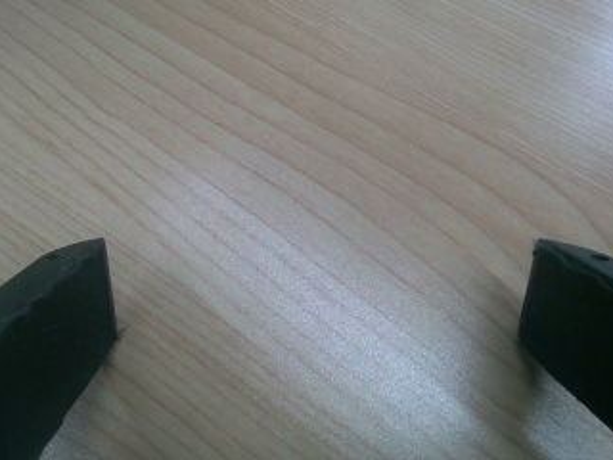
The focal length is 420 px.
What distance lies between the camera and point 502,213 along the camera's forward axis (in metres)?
0.113

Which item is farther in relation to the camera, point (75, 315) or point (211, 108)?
point (211, 108)

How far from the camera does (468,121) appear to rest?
0.127 m

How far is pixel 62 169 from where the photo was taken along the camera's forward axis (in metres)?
0.112

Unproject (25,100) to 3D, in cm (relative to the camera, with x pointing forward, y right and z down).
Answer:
(12.2, -8.7, -4.0)

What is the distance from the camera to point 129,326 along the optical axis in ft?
0.308

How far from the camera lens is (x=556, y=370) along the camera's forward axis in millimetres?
80

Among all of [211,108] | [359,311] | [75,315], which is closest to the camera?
[75,315]

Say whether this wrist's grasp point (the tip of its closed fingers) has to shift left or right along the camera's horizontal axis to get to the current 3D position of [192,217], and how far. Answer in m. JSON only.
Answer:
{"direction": "left", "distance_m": 0.031}

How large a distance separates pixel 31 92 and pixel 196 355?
9.9 cm

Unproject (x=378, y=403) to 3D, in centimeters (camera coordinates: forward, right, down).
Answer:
(9.0, 1.5, 3.7)

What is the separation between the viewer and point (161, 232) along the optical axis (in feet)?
0.345

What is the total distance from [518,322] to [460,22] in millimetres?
105

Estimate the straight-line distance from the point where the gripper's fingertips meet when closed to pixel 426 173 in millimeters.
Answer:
40

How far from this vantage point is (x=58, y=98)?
123mm

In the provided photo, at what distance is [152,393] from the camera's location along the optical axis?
0.289 ft

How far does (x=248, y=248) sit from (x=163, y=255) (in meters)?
0.021

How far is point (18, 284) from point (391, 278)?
3.07 inches

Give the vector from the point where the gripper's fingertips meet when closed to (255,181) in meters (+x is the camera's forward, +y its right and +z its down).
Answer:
(0.001, -0.015, -0.022)

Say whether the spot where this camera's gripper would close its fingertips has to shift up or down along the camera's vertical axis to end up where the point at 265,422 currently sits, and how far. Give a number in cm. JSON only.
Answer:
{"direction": "down", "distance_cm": 3.2}

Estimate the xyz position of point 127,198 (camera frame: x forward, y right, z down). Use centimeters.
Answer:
(10.9, -4.8, -0.9)

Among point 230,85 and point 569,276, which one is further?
point 230,85

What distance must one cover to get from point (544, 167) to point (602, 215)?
1.9 cm

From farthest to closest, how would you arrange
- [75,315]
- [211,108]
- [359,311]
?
[211,108] > [359,311] > [75,315]

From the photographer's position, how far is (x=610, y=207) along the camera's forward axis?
0.381ft

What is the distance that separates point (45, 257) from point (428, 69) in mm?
121

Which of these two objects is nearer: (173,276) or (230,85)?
(173,276)
